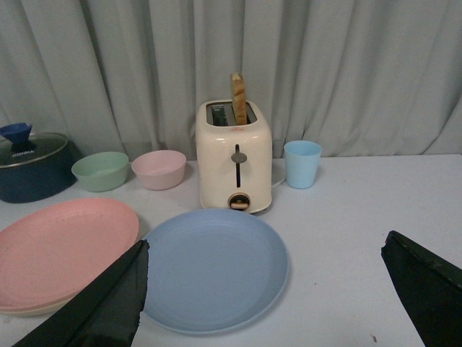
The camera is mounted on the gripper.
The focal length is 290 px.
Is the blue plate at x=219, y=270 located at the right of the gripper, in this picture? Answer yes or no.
No.

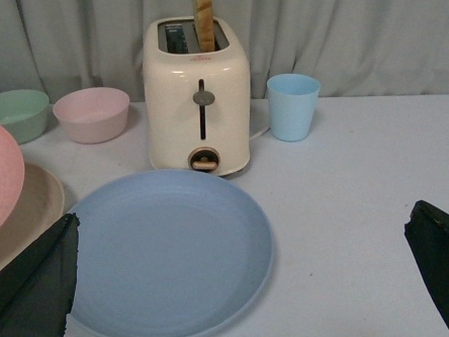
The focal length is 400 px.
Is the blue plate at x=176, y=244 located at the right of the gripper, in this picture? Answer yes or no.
No.

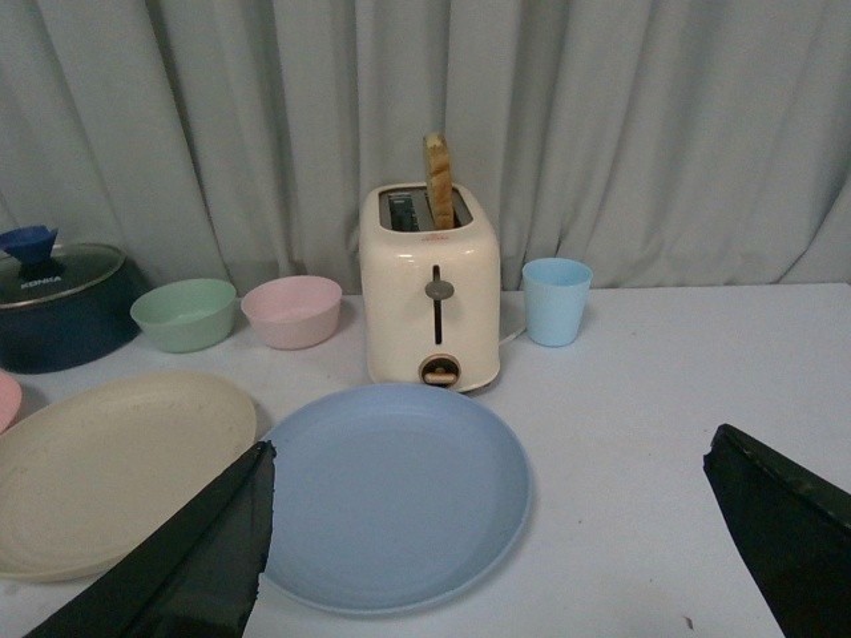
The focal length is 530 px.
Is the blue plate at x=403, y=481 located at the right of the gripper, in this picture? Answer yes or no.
No.

